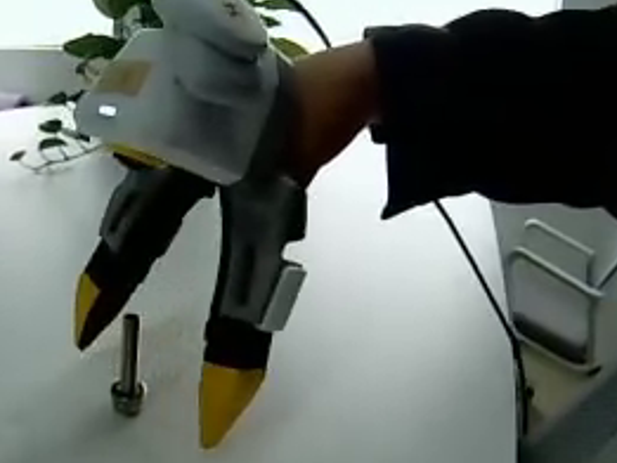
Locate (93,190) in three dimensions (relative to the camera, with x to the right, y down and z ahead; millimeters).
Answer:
(-273, -60, 604)

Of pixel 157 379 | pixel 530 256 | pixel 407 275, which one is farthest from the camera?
pixel 530 256

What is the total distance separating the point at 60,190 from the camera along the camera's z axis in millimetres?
577

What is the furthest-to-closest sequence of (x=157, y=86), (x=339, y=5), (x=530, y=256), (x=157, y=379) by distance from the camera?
(x=339, y=5) > (x=530, y=256) > (x=157, y=379) > (x=157, y=86)

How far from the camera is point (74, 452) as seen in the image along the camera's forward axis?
0.209 meters

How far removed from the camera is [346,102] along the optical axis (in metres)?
0.232

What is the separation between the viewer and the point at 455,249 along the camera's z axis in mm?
700

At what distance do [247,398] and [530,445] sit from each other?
21.6 centimetres

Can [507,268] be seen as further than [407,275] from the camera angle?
Yes

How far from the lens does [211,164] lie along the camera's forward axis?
7.14 inches

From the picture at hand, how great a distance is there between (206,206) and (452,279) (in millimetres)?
312

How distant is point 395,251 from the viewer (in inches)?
24.35

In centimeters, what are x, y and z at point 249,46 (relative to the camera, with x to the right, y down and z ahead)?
(-1.7, -6.3, 16.1)

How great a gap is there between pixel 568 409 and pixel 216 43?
1.027ft

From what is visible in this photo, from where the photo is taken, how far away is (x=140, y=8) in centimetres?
75.3

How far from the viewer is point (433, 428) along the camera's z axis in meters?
0.306

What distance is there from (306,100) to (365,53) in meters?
0.048

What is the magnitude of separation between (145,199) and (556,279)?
57.23 inches

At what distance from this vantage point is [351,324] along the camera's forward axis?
410mm

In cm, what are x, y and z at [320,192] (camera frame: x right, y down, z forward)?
(2.0, -6.3, 81.5)

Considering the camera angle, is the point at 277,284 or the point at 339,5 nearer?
the point at 277,284

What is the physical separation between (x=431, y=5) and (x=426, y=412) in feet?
7.546

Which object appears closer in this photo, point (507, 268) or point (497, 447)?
point (497, 447)
